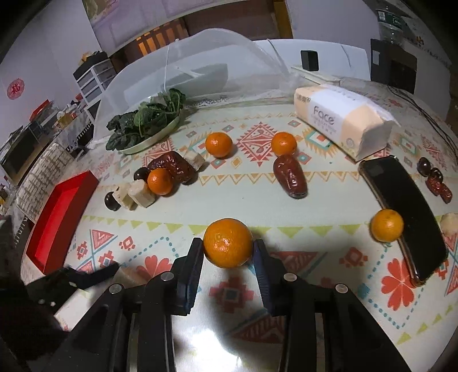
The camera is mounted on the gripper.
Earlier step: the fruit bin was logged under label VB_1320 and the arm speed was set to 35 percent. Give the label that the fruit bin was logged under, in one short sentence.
The fruit bin was logged under label VB_1320.
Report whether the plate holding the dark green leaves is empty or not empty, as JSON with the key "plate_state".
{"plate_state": "not empty"}
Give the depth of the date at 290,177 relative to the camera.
Its depth is about 6.3 inches.
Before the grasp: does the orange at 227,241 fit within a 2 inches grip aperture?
Yes
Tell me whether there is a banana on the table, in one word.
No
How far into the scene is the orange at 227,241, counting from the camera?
It's about 4.2 inches away.
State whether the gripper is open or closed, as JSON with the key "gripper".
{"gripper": "open"}
